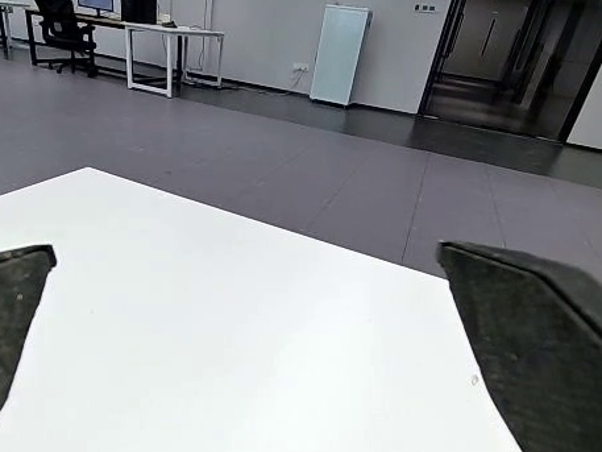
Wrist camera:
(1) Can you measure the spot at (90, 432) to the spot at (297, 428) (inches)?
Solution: 4.5 inches
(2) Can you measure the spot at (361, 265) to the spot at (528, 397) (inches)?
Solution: 13.7 inches
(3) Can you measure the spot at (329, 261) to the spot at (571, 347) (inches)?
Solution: 14.0 inches
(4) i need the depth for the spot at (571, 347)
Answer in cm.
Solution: 6.2 centimeters
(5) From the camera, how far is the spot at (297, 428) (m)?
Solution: 0.229 meters
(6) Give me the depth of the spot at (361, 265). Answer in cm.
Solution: 41.7 centimeters
